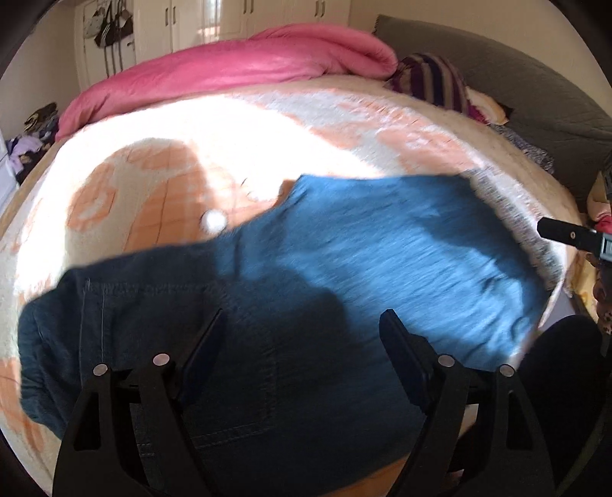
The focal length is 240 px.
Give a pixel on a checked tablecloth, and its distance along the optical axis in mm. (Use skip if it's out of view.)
skip
Distance from camera: which is greater, the blue pants @ (344, 275) or the surface at (160, 311)? (Use skip if it's out of view.)
the blue pants @ (344, 275)
Where in the image can you see the striped pillow? (Use skip if it's out of view.)
(436, 82)
Where in the image can you see a pink quilt? (Use skip if it's out of view.)
(237, 69)
I need to know: is the bed @ (161, 161) nearer the camera than the surface at (316, 380) is? (Use skip if it's out of view.)
no
